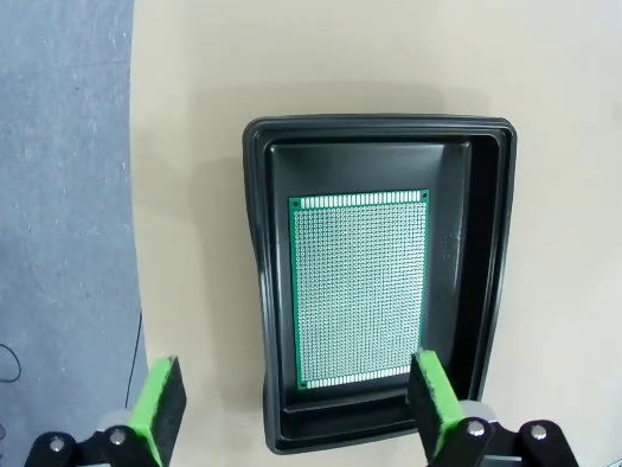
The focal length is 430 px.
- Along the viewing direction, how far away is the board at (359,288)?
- It's roughly 9.5 inches from the lens.
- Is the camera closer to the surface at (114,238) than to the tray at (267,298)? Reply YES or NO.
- NO
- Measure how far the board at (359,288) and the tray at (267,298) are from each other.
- ~2.5 inches
